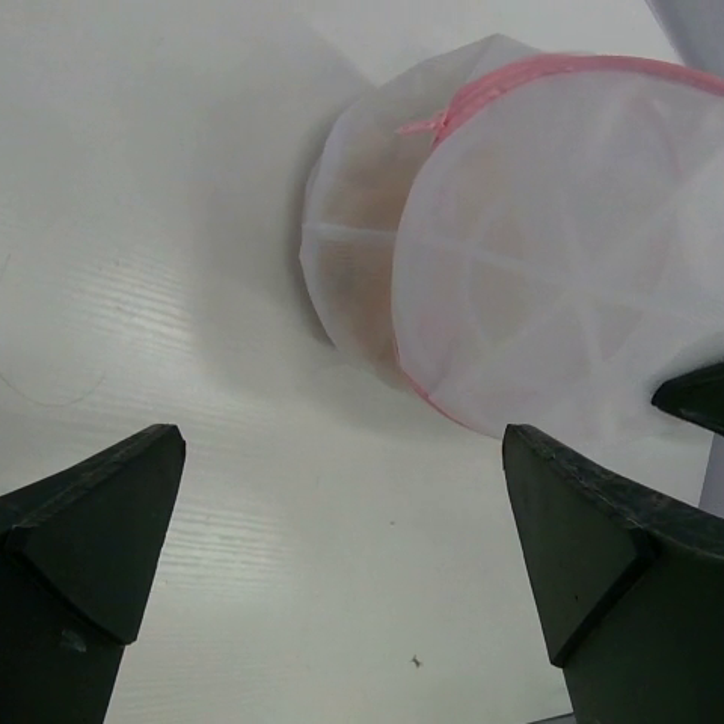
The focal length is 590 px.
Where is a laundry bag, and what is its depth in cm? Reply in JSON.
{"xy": [617, 222], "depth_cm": 22.5}
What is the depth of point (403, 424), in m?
0.40
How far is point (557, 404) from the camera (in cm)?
24.6
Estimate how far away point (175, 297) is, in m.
0.29
